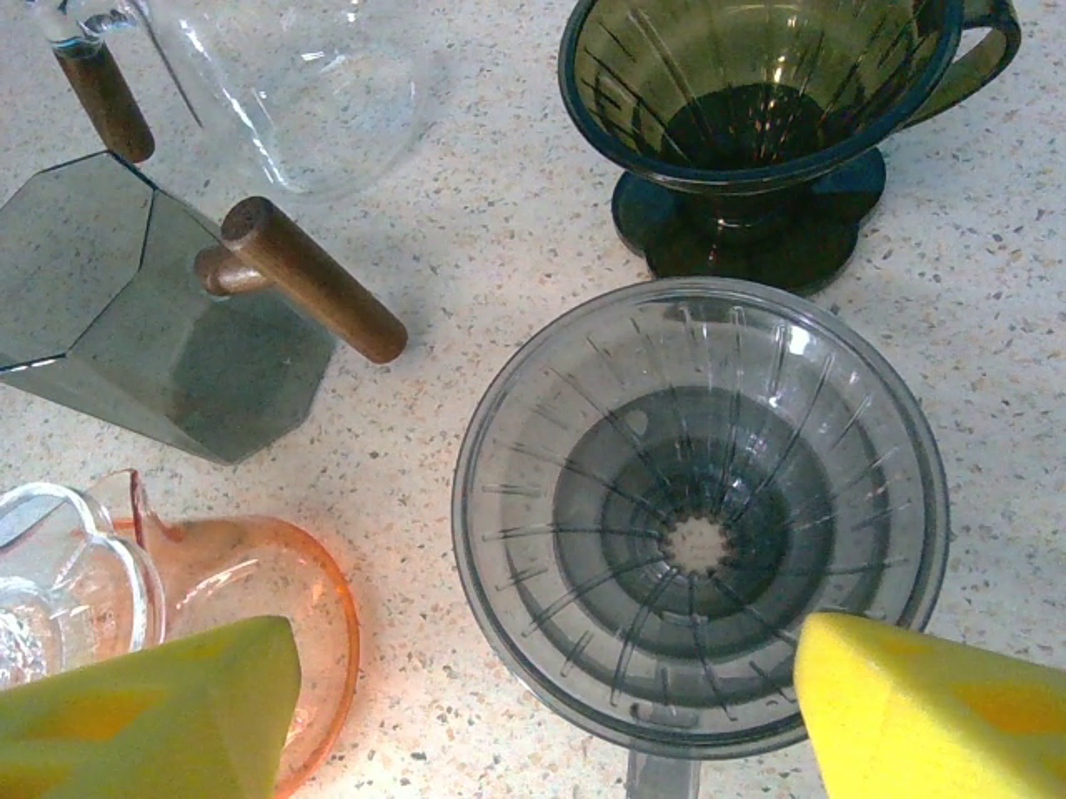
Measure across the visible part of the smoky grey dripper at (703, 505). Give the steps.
True span ≈ 10.4 cm
Endpoints: (527, 682), (866, 343)
Span in pixels = √((866 − 527)² + (682 − 343)²) = 479 px
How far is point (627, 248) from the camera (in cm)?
26.2
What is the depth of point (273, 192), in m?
0.330
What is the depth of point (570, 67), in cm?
19.3
